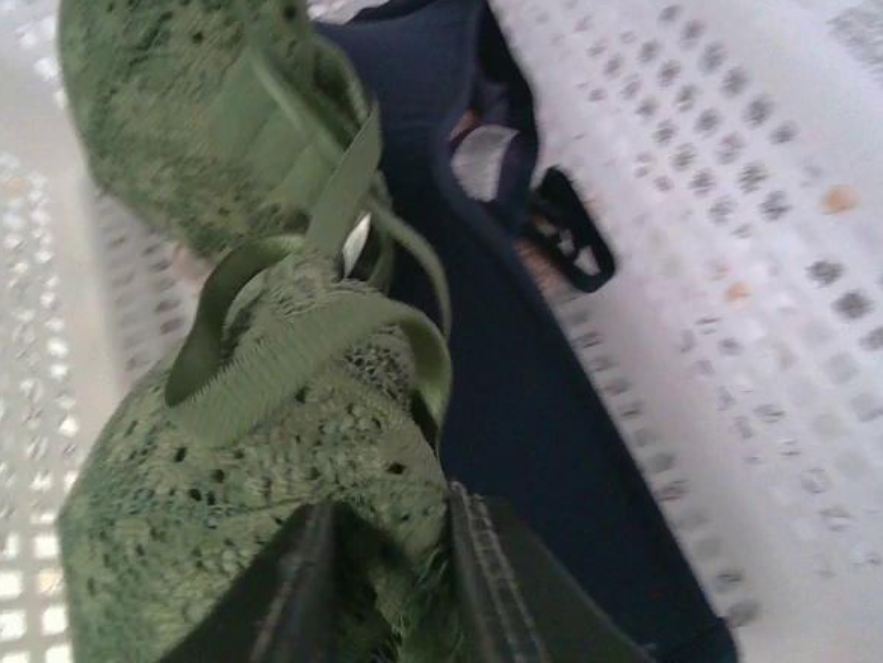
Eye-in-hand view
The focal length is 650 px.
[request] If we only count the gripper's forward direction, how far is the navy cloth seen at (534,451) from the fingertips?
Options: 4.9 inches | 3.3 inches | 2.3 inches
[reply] 2.3 inches
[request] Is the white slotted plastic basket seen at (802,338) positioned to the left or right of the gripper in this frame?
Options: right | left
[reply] right
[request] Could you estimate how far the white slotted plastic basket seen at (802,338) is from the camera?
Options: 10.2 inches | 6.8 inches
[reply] 6.8 inches
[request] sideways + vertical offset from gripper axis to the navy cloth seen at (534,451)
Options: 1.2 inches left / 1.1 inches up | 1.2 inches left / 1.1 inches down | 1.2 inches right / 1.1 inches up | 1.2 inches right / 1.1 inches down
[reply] 1.2 inches right / 1.1 inches down
